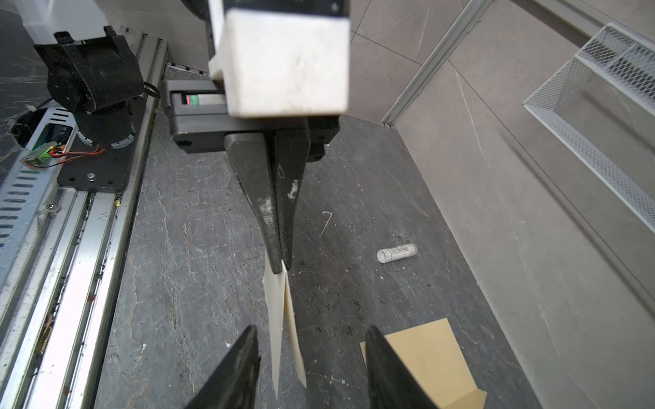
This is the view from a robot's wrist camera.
the white glue stick seen at (396, 252) camera range: 464 mm.
sensor-to-pixel (544, 325) distance: 474 mm.
depth to pixel (448, 22): 654 mm.
pixel (154, 357) distance from lens: 258 mm.
distant one of pixel (263, 163), pixel (429, 309): Pixel (429, 309).
lens-to-pixel (76, 190) distance: 310 mm.
lens-to-pixel (323, 275) distance: 397 mm.
